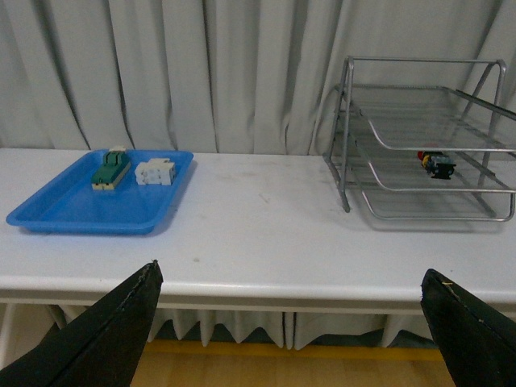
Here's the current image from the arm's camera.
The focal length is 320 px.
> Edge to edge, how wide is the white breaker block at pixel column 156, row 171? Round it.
About 8 centimeters
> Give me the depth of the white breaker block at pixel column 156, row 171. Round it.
About 68 centimeters
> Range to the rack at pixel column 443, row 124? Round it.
About 67 centimeters
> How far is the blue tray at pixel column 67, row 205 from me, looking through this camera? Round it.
About 62 centimeters
